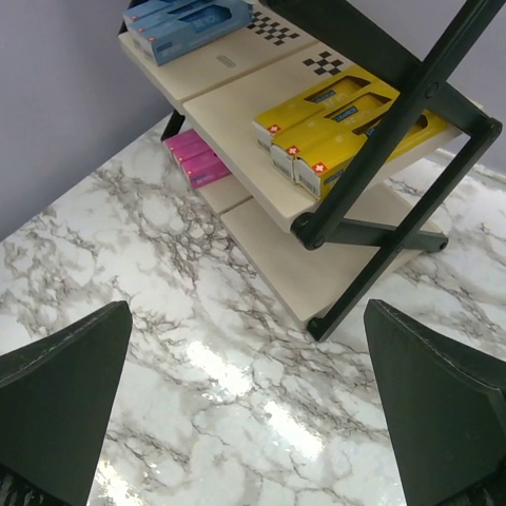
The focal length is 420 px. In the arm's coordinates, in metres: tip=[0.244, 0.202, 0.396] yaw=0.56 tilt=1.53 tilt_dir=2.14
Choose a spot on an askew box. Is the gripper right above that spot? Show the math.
Askew box: at (370, 102)
Where the gripper would land: (305, 483)
Error right in the picture ≈ 0.099 m
Error up in the picture ≈ 0.291 m
Picture right, in the arm's axes = (cos(yaw), sin(yaw)) = (cos(0.56), sin(0.56)) = (0.847, 0.531)
Picture up, in the arm's axes = (-sin(yaw), cos(yaw)) = (-0.531, 0.847)
Move = error right × picture right + error up × picture up = 0.099 × (0.847, 0.531) + 0.291 × (-0.531, 0.847) = (-0.071, 0.299) m
Target = tip + move = (0.244, 0.202) + (-0.071, 0.299) = (0.173, 0.501) m
Distance to move = √((-0.071)² + 0.299²) = 0.307 m
Lined up (within 0.02 m)? 0.307 ≥ 0.02, so no
